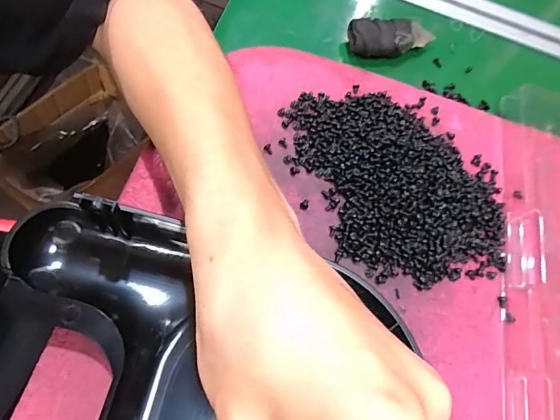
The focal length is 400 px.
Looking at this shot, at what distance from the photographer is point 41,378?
195mm

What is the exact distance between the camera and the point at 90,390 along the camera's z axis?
0.646 feet

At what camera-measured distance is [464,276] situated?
9.72 inches

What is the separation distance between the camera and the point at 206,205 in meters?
0.149

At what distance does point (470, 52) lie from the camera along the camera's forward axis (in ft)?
1.051

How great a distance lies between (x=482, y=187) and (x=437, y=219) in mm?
48

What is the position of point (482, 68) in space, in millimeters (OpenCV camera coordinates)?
(166, -117, 318)

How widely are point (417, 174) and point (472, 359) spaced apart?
0.112 meters

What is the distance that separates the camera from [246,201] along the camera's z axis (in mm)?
151

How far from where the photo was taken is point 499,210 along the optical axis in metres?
0.265

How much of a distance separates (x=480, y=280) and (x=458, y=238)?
28 mm

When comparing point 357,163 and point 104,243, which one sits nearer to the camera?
point 104,243

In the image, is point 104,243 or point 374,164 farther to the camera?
point 374,164

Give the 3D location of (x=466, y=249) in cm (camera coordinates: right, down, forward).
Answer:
(11.9, 2.5, 25.2)

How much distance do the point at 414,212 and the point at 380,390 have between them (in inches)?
6.26

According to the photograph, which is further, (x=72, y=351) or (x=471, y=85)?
(x=471, y=85)

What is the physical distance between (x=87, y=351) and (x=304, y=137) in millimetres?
173

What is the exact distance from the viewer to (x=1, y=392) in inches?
13.30

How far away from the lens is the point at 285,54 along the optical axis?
286 millimetres

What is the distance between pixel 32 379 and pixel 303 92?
22.3 centimetres

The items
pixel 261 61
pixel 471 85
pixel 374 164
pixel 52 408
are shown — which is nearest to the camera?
pixel 52 408

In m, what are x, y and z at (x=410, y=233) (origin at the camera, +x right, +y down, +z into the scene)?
(0.081, 0.014, 0.246)

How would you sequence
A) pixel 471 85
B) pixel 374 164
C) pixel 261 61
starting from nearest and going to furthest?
1. pixel 374 164
2. pixel 261 61
3. pixel 471 85
